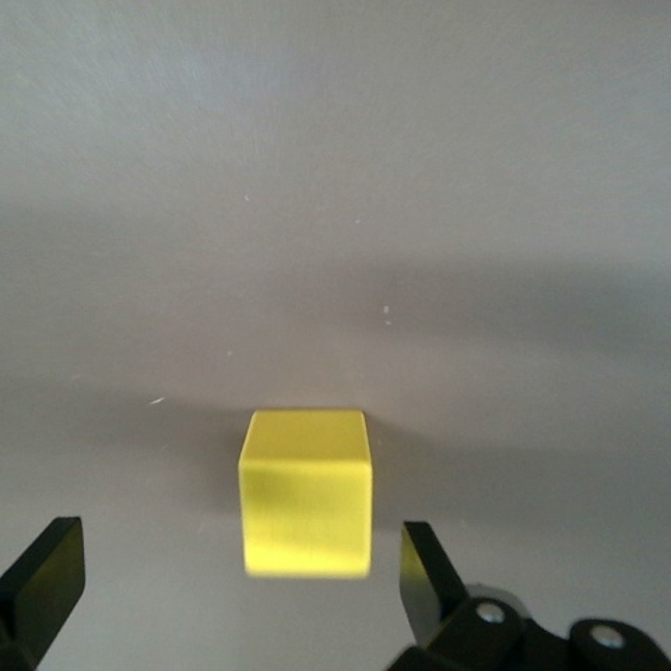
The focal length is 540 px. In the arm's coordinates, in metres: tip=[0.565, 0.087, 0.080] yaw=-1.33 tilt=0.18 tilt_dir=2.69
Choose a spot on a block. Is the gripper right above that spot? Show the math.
Block: at (305, 467)
Spot straight below the gripper: (264, 474)
Offset right in the image ≈ 0.015 m
Offset up in the image ≈ 0.003 m
Image right, in the arm's axes = (cos(yaw), sin(yaw)) = (cos(-1.33), sin(-1.33)) = (0.238, -0.971)
Image up, in the arm's axes = (-sin(yaw), cos(yaw)) = (0.971, 0.238)
Move = offset right × image right + offset up × image up = 0.015 × (0.238, -0.971) + 0.003 × (0.971, 0.238) = (0.006, -0.014) m
New position = tip + move = (0.565, 0.087) + (0.006, -0.014) = (0.571, 0.073) m
Length of the move = √(0.006² + (-0.014)²) = 0.015 m
Lined up (within 0.02 m)? 0.015 < 0.02, so yes
